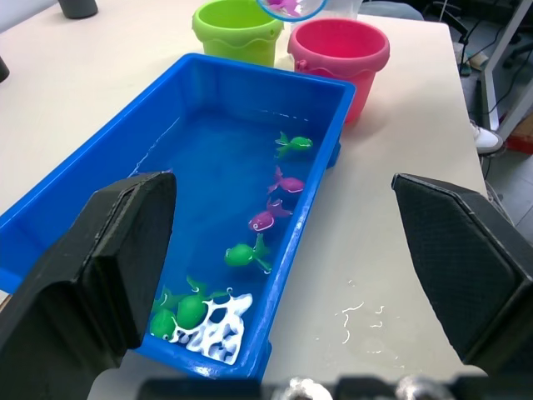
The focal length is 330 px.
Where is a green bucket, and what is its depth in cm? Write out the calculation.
Position in the image: (222, 32)
Endpoints: (193, 20), (278, 36)
Apparent span = sqrt((278 - 193)^2 + (36 - 20)^2) = 86 px
Actual span: about 10.3 cm
Distance from the camera = focal length * actual span / apparent span = 330 * 10.3 / 86 = 39.5 cm
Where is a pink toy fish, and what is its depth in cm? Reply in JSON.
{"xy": [291, 185], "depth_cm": 31.3}
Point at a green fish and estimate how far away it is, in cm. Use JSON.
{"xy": [239, 256], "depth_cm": 25.2}
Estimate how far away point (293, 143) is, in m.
0.35
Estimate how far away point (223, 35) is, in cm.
36.8
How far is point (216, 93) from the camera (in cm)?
38.1
